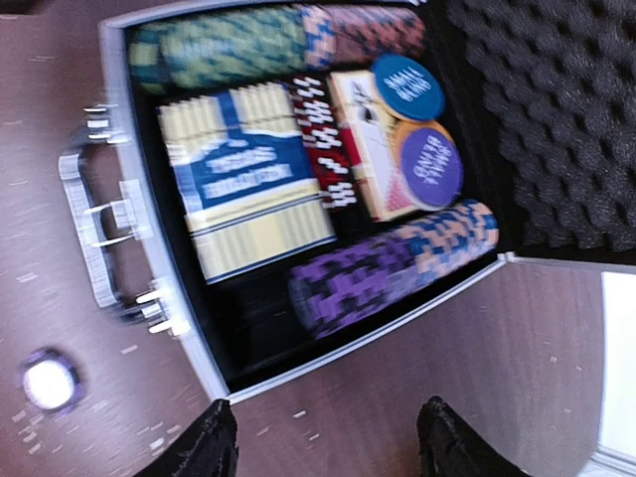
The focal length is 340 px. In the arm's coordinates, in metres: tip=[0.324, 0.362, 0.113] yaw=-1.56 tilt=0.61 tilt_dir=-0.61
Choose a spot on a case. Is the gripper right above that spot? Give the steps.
Case: at (245, 353)
Spot straight below the gripper: (272, 356)
Gap right in the image: about -0.012 m
Gap up in the image: about 0.001 m
Image right, in the arm's axes = (cos(yaw), sin(yaw)) = (cos(-1.56), sin(-1.56)) = (0.011, -1.000)
Image up, in the arm's axes = (-sin(yaw), cos(yaw)) = (1.000, 0.011)
Move = gap right * image right + gap up * image up = -0.012 * (0.011, -1.000) + 0.001 * (1.000, 0.011) = (0.001, 0.012) m
Target = tip + move = (0.324, 0.362) + (0.001, 0.012) = (0.325, 0.374) m
Length of the move = sqrt(0.001^2 + 0.012^2) = 0.012 m
Lined up (within 0.02 m)? 0.012 < 0.02, so yes
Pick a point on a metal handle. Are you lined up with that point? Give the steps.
Metal handle: at (131, 312)
Spot straight below the gripper: (272, 356)
Gap right in the image: about -0.073 m
Gap up in the image: about 0.021 m
Image right, in the arm's axes = (cos(yaw), sin(yaw)) = (cos(-1.56), sin(-1.56)) = (0.011, -1.000)
Image up, in the arm's axes = (-sin(yaw), cos(yaw)) = (1.000, 0.011)
Move = gap right * image right + gap up * image up = -0.073 * (0.011, -1.000) + 0.021 * (1.000, 0.011) = (0.020, 0.073) m
Target = tip + move = (0.324, 0.362) + (0.020, 0.073) = (0.344, 0.435) m
Length of the move = sqrt(0.020^2 + 0.073^2) = 0.076 m
Lined up (within 0.02 m)? 0.076 >= 0.02, so no
